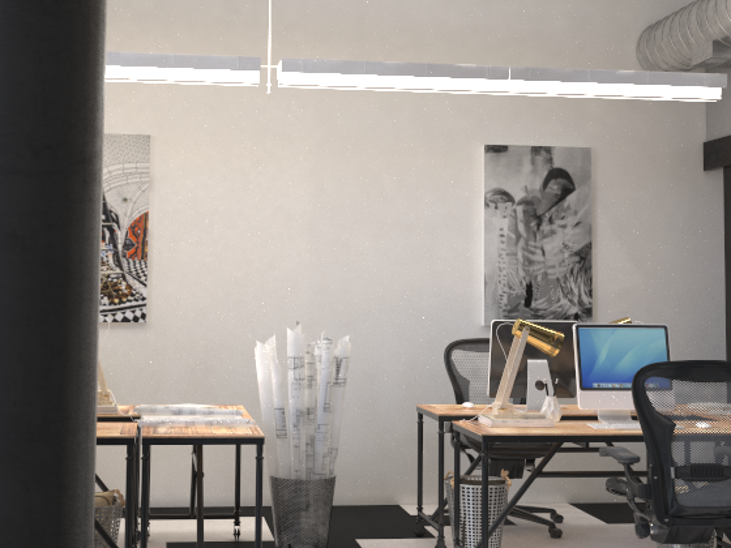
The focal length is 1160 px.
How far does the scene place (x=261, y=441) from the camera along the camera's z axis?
5007 mm

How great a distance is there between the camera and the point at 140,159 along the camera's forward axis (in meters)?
7.21

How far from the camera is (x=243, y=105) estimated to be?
7.38 meters

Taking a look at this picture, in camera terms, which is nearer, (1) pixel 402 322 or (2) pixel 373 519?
(2) pixel 373 519

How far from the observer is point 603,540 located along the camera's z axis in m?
6.54

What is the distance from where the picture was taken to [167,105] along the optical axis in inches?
287

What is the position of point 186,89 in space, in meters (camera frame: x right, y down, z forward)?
(-1.15, -1.18, 7.31)

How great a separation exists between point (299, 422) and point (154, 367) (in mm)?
1622

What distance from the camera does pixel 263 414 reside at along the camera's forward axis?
20.0 ft

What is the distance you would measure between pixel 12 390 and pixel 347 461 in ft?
15.9

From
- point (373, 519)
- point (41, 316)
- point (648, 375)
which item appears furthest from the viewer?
point (373, 519)

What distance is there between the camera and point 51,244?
111 inches

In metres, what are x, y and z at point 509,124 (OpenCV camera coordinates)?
(0.95, -0.99, 7.69)

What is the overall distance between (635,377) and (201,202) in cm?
336

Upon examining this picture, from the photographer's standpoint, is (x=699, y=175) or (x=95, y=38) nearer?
(x=95, y=38)

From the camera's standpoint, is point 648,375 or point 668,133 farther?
point 668,133

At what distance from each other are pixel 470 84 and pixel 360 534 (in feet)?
8.42

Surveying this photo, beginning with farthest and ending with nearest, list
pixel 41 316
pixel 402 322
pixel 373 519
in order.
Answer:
pixel 402 322, pixel 373 519, pixel 41 316

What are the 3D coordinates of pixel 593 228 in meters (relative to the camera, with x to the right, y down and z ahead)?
(1.51, -0.30, 7.78)

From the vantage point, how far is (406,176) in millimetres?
7559

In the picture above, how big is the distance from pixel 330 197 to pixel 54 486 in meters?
4.78

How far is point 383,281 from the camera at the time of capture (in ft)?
24.7

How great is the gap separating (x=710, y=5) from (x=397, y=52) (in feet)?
6.43
